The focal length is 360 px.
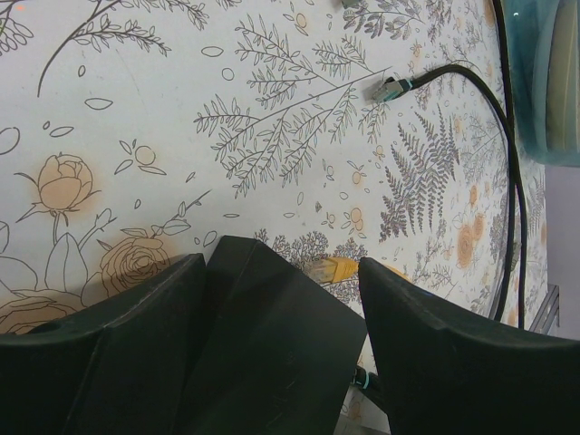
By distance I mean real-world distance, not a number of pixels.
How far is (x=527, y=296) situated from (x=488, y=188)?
0.261 m

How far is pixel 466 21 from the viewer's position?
13.51 inches

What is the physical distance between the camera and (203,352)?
0.124 m

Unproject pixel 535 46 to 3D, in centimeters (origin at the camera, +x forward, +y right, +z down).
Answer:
(43.1, 31.0, -21.4)

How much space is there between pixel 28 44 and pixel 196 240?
0.087 m

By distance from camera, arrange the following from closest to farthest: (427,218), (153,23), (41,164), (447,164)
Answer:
1. (41,164)
2. (153,23)
3. (427,218)
4. (447,164)

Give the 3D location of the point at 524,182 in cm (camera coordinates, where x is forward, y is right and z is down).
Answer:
(51.2, 35.2, -5.6)

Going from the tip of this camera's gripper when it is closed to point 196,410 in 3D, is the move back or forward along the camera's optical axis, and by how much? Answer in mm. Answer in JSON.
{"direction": "back", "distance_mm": 26}

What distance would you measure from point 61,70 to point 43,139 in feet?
0.078

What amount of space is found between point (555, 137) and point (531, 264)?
0.695ft

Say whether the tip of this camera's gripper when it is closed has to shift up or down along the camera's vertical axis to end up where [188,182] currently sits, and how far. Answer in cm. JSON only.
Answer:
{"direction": "up", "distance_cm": 3.4}

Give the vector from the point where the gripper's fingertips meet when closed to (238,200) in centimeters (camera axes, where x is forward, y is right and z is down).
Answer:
(1.8, -1.9, -2.7)

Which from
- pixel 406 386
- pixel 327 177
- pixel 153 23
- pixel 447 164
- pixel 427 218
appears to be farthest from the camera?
pixel 447 164

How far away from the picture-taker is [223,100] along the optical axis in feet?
0.521

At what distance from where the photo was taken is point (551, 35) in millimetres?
418

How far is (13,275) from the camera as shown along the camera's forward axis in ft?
0.358

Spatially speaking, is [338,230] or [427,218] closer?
[338,230]

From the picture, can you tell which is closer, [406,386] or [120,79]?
[406,386]

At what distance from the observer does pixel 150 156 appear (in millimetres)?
137

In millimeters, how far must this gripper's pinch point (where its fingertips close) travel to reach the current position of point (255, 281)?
14

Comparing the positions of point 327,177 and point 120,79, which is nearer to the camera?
point 120,79

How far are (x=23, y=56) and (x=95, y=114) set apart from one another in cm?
2.5

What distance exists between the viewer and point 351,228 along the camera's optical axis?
22.8 cm

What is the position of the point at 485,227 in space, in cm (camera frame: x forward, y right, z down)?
(40.4, 23.2, 0.7)

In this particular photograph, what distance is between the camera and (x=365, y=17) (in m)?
0.230

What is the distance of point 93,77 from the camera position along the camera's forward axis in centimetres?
12.2

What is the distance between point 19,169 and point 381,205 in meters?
0.207
